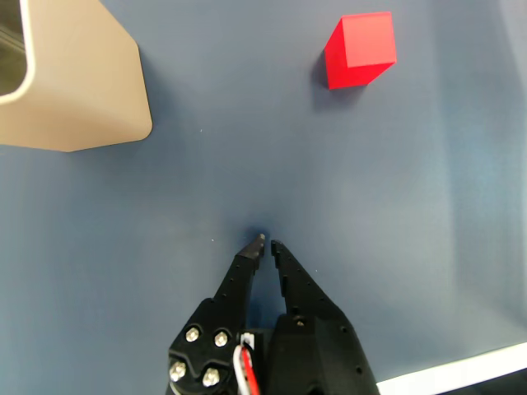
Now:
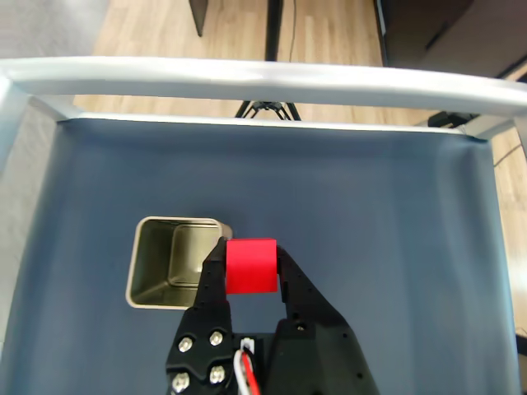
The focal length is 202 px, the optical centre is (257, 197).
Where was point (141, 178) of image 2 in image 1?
out of view
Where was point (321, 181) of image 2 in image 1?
out of view
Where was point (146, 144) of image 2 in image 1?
out of view
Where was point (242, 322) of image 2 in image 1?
[190, 194]
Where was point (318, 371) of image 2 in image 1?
on the gripper
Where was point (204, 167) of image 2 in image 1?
out of view
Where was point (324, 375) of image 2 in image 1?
on the gripper
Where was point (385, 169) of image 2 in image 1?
out of view
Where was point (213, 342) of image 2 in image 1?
on the gripper
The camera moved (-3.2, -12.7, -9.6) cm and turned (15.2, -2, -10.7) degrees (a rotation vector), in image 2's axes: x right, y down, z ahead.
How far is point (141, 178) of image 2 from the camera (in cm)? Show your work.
In image 1: out of view, so can't triangulate
Depth by eye ≈ 29.5 cm
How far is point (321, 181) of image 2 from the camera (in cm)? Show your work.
In image 1: out of view, so can't triangulate
Depth by eye ≈ 29.9 cm
